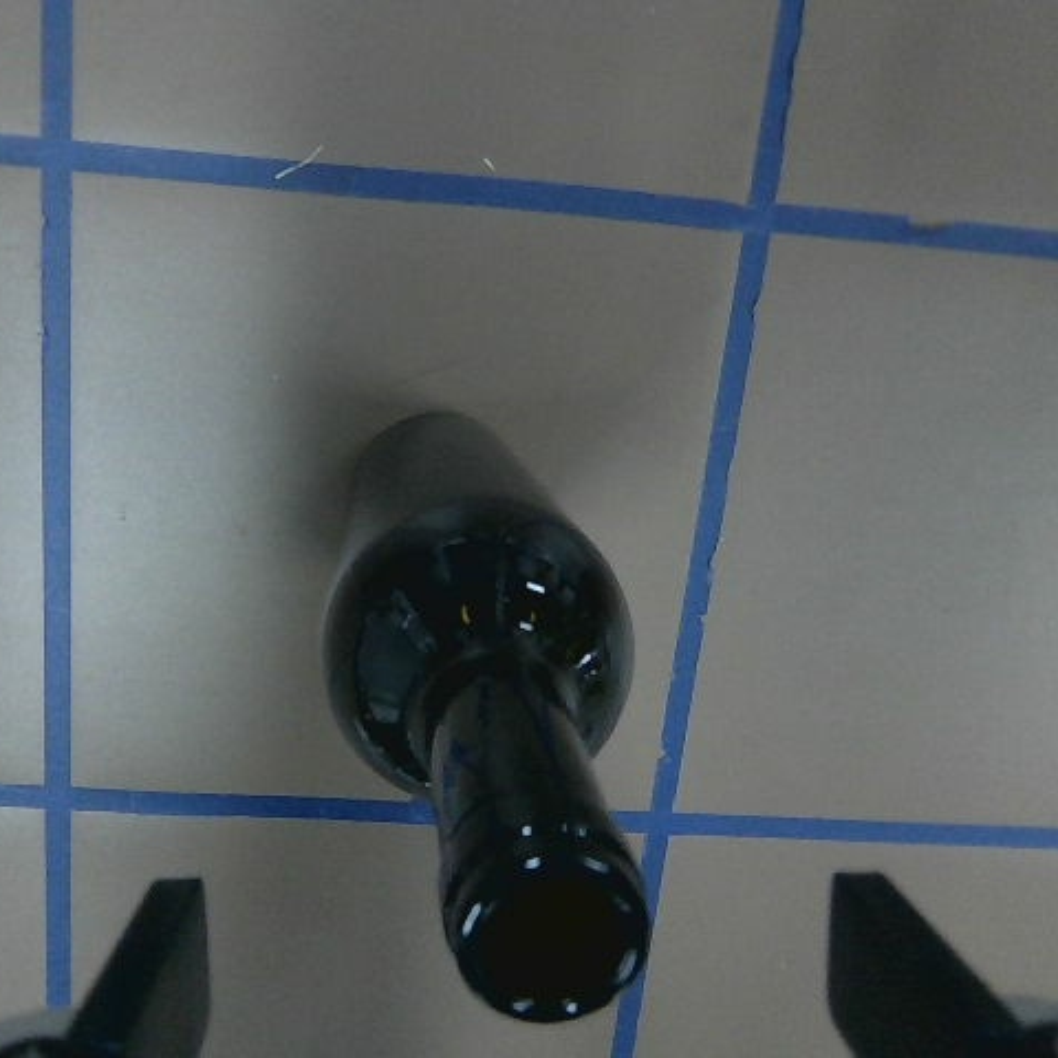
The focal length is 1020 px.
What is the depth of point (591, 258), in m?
0.358
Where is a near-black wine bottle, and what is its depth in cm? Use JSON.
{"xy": [477, 644], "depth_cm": 20.6}
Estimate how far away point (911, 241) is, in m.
0.363
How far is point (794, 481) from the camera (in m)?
0.384
